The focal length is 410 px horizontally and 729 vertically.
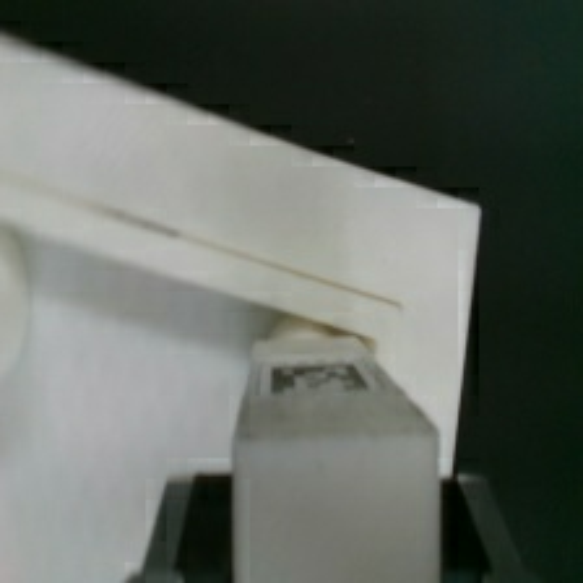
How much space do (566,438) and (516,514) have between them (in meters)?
0.025

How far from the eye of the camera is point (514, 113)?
15.3 centimetres

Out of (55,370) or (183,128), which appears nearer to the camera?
(183,128)

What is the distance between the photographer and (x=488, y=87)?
0.500 feet

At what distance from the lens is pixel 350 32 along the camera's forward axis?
149 mm

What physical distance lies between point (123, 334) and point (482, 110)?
0.140 m

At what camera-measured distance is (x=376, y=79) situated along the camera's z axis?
15.1 centimetres

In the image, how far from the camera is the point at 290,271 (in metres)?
0.125

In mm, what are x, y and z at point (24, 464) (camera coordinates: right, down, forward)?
(-100, 37, 152)

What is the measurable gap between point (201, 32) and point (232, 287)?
0.058 m

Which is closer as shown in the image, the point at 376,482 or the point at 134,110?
the point at 376,482

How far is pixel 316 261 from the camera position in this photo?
0.125 m

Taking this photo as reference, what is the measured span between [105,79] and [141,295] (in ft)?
0.153

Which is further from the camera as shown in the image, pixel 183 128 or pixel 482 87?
pixel 482 87

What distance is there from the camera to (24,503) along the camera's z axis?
6.00 inches

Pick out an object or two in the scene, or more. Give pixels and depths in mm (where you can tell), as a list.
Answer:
- socket (318, 331): 129 mm
- slab (196, 191): 123 mm
- leg (326, 443)

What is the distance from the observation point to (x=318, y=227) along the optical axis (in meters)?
0.124

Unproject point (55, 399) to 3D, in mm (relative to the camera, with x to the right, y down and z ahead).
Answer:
(-88, 23, 151)
